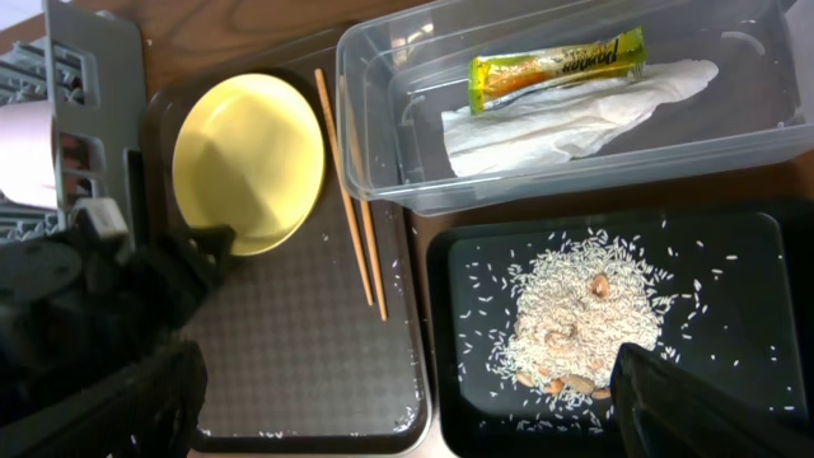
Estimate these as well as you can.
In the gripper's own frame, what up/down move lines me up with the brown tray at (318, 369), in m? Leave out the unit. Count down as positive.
+0.225
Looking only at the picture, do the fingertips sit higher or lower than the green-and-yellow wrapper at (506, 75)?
lower
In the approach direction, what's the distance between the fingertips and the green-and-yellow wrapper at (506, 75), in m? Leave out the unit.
0.280
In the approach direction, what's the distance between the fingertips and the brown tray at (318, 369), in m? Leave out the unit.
0.238
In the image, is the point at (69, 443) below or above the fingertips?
below
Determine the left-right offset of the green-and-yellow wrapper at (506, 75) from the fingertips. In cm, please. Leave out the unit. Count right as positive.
+8.1
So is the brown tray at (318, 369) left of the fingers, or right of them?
left
